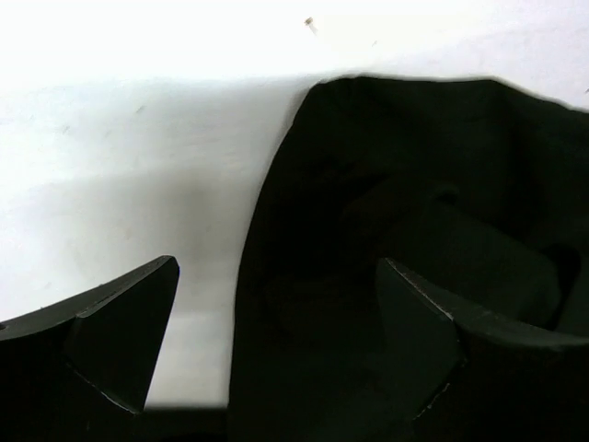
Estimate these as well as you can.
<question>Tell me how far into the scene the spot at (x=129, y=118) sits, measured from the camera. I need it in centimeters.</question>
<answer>I'd say 17.2cm.</answer>
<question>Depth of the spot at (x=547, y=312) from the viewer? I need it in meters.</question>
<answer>The spot at (x=547, y=312) sits about 0.215m away.</answer>
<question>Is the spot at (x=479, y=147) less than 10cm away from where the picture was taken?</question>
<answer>no</answer>
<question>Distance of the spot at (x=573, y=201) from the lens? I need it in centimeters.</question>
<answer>About 20.0cm from the camera.</answer>
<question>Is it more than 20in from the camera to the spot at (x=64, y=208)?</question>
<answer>no</answer>
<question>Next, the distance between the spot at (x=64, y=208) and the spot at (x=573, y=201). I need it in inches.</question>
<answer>roughly 10.9in</answer>
